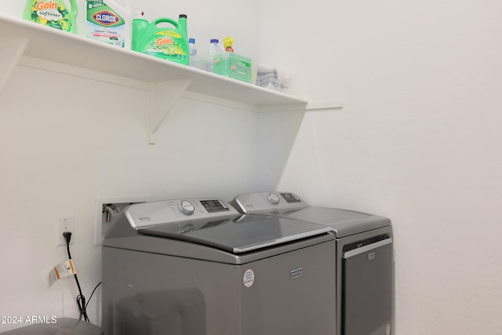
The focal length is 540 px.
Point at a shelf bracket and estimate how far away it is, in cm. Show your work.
Position in the image: (164, 102)
Edges: (148, 142), (175, 80)
Size in the image = √((175 − 148)² + (142 − 80)²) = 68 px
Physical size ≈ 30.0 cm
Distance = focal length × physical size / size in the image = 540 × 30.0 / 68 = 238.2 cm
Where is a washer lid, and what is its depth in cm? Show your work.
Position in the image: (238, 231)
Edges: (138, 231), (331, 230)
Size in the image = √((331 − 138)² + (231 − 230)²) = 193 px
Physical size ≈ 70.7 cm
Distance = focal length × physical size / size in the image = 540 × 70.7 / 193 = 197.8 cm
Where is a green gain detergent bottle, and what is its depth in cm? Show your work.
Position in the image: (162, 38)
Edges: (132, 30), (188, 46)
Size in the image = √((188 − 132)² + (46 − 30)²) = 58 px
Physical size ≈ 23.2 cm
Distance = focal length × physical size / size in the image = 540 × 23.2 / 58 = 216.0 cm
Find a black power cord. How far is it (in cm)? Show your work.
Position in the image: (80, 295)
Edges: (66, 231), (88, 322)
Size in the image = √((88 − 66)² + (322 − 231)²) = 94 px
Physical size ≈ 36.9 cm
Distance = focal length × physical size / size in the image = 540 × 36.9 / 94 = 212.0 cm
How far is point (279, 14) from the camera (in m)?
3.085
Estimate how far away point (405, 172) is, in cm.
258.8
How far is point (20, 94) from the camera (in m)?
1.983
